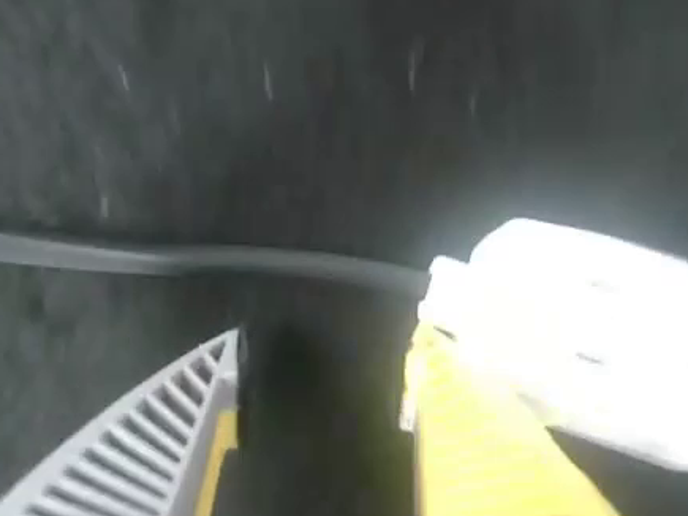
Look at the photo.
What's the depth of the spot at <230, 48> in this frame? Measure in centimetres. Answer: Maybe 14cm.
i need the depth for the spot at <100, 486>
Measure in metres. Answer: 0.09m.
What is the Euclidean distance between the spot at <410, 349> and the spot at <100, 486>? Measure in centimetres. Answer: It comes to 7cm.
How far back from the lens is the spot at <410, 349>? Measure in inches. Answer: Its depth is about 6in.
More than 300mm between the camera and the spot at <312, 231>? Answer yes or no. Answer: no
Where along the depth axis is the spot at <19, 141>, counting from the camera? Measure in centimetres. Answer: Estimated at 13cm.
